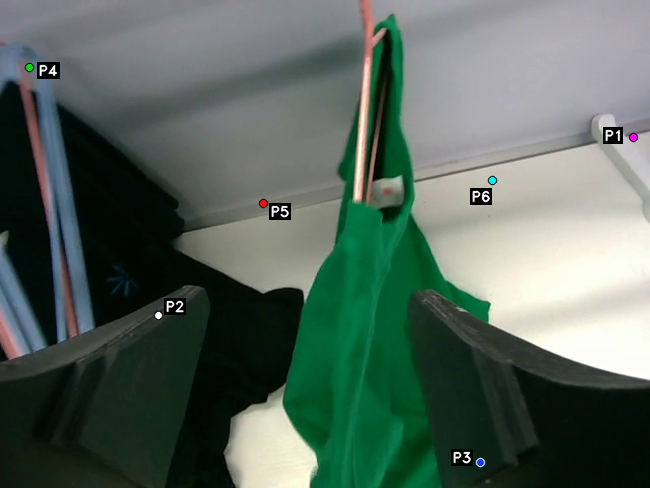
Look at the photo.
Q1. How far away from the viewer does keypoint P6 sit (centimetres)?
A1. Close to 65.4 cm.

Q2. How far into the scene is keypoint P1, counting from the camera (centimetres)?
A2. Depth: 65.3 cm.

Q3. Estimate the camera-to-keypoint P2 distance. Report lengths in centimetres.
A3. 11.0 cm from the camera.

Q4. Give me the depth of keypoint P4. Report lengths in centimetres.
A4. About 37.6 cm from the camera.

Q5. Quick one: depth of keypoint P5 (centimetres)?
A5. Looks like 70.0 cm.

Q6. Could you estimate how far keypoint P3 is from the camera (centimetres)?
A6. That's 8.3 cm.

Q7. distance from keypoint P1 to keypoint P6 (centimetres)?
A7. Close to 24.7 cm.

